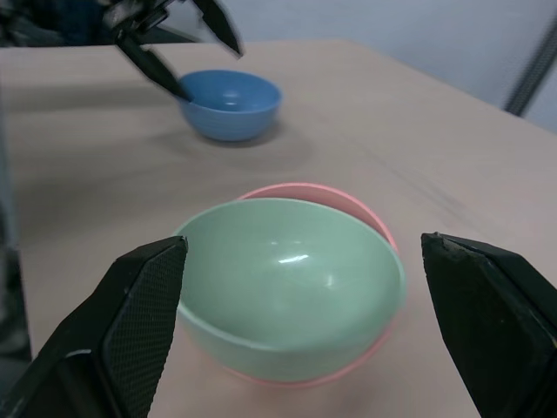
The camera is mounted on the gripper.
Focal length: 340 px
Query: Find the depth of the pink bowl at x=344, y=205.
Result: 10.5 inches
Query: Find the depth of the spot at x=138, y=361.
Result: 2.6 inches
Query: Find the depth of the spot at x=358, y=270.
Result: 9.2 inches
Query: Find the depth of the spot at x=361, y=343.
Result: 6.4 inches
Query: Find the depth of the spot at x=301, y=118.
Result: 19.2 inches
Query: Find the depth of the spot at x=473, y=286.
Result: 2.9 inches
